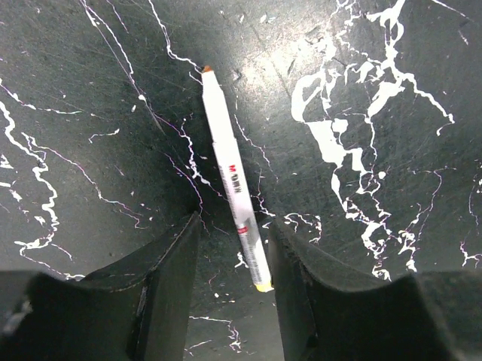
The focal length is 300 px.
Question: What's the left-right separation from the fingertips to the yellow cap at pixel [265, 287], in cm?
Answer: From here, 1.9 cm to the right.

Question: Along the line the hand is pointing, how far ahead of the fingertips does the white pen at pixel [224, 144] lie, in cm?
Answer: 1.1 cm from the fingertips.

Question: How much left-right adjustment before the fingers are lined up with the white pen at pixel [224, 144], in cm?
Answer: 0.3 cm to the left.

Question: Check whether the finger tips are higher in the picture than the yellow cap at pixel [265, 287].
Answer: Yes.

